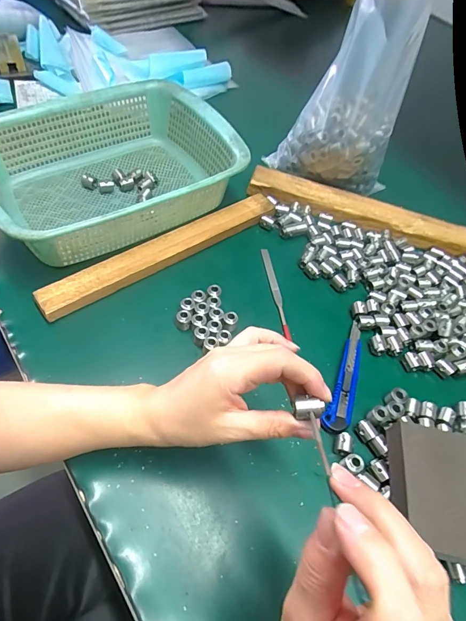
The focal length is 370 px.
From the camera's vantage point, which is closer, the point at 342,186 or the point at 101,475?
the point at 101,475

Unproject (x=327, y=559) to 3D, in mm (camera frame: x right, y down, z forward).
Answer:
(37, 99, 141)

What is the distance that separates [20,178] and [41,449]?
36.4 cm

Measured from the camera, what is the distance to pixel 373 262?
18.47 inches

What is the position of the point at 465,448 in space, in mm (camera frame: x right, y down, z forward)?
(190, 116, 312)

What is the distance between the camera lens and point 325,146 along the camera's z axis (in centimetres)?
48.7

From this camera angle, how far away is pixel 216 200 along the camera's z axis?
46.3 centimetres

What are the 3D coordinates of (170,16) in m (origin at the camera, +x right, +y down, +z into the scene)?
(-0.132, -0.594, 0.808)

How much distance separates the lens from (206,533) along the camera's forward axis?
0.905 ft

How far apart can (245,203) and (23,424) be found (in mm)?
372

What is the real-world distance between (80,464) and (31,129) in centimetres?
40.1

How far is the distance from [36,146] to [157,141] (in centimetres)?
16.2

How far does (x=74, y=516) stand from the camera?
322 millimetres

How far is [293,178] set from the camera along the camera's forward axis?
532 mm

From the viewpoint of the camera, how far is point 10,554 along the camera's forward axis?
11.92 inches

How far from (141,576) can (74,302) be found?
10.00 inches

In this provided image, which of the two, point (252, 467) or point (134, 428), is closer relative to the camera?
point (134, 428)

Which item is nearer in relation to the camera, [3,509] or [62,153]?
[3,509]

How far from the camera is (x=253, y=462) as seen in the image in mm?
315

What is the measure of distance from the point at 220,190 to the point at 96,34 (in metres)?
0.496

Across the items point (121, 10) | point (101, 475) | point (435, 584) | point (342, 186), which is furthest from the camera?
point (121, 10)

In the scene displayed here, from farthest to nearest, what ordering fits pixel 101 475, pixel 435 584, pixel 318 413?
1. pixel 101 475
2. pixel 318 413
3. pixel 435 584

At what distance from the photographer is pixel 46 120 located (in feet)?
1.499
